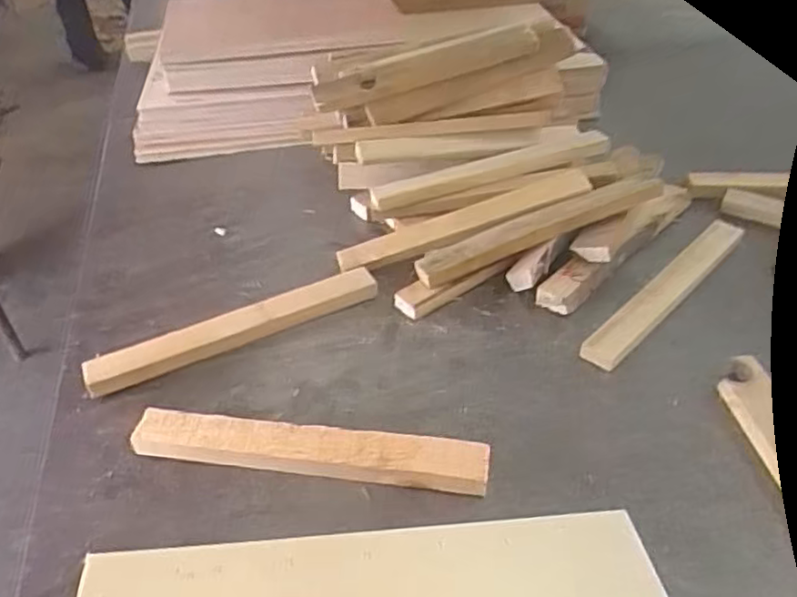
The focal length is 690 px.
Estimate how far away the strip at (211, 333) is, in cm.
67.4
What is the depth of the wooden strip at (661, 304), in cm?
70.6
